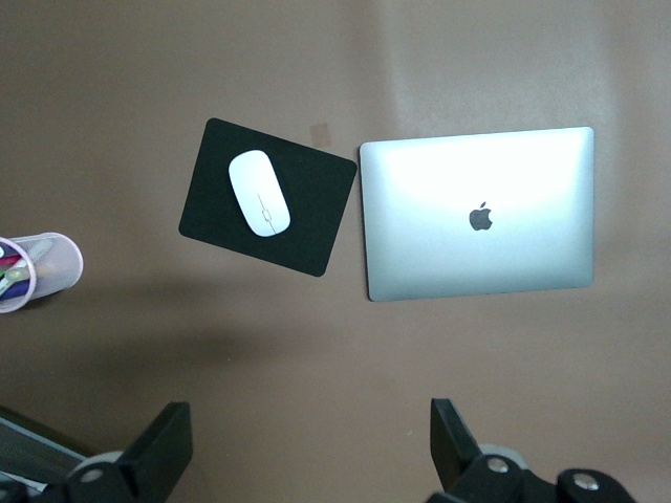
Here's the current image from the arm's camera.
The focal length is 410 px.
**If a gripper meant to grasp the leftmost of the closed silver-grey laptop or the white mouse in the image slipped onto the other one, which did it end up grasping?**
the closed silver-grey laptop

**An instruction says 'move ___ from the white mouse to reach the closed silver-grey laptop' in the camera's view. Which word would make it wrong, right or left?**
left

